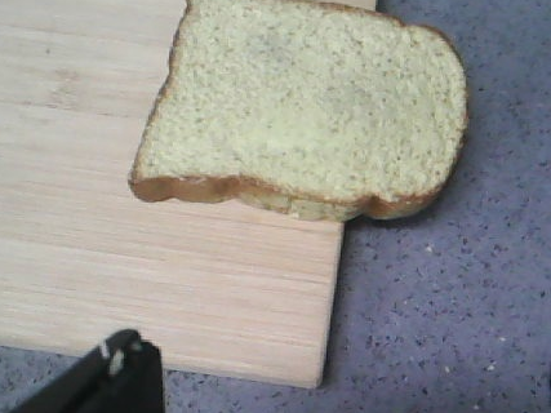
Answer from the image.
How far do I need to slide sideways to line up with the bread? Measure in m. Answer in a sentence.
The arm's lateral step to align the jaws with the bread is 0.020 meters left.
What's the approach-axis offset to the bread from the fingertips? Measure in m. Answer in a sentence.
In the pointing direction, the distance still to close between the jaws and the bread is 0.186 meters.
